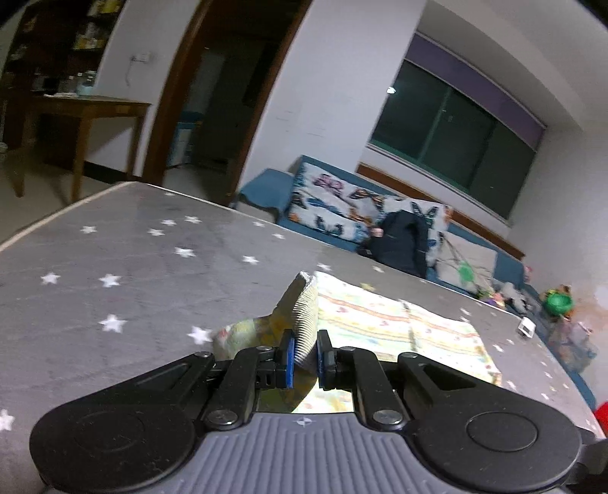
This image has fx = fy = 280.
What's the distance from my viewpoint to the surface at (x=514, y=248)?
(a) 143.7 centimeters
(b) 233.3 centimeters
(b) 233.3 centimeters
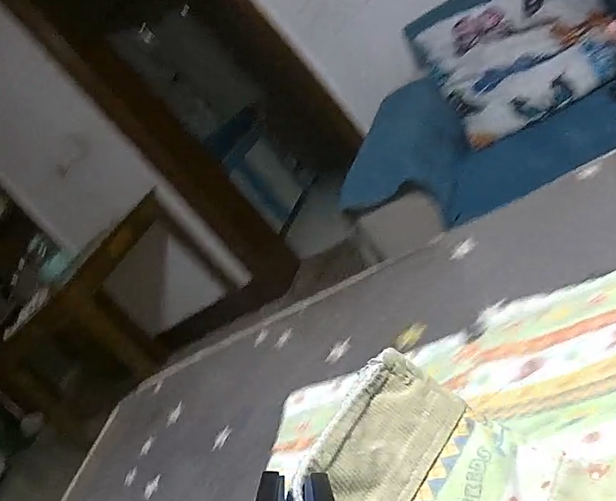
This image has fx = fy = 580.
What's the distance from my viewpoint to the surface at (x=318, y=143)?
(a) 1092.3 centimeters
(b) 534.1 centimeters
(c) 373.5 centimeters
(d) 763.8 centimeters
(c) 373.5 centimeters
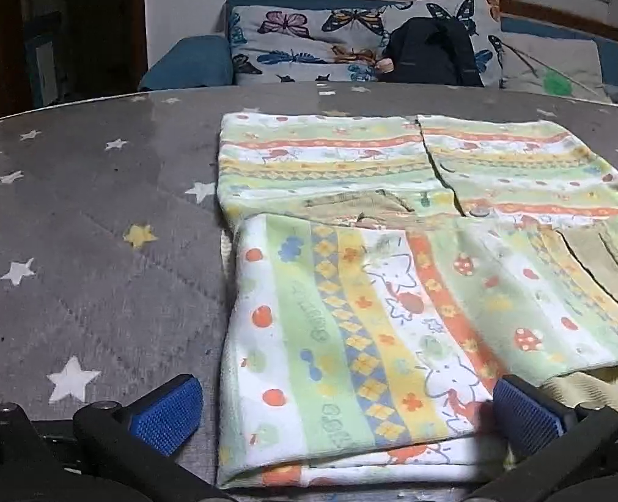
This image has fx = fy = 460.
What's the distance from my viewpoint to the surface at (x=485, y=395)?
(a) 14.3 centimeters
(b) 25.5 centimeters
(a) 14.3 centimeters
